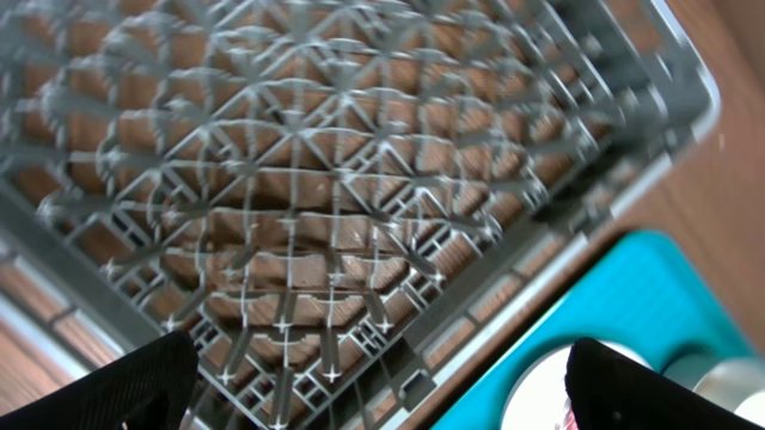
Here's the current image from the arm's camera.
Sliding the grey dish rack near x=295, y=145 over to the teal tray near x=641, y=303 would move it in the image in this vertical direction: down.
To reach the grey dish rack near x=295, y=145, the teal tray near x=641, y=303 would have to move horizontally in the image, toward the left.
